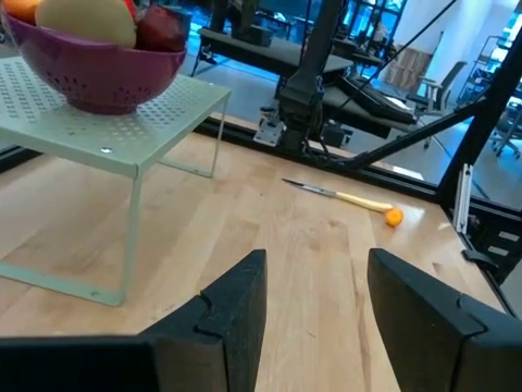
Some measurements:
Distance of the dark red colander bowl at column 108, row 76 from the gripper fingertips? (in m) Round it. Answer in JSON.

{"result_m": 0.26}

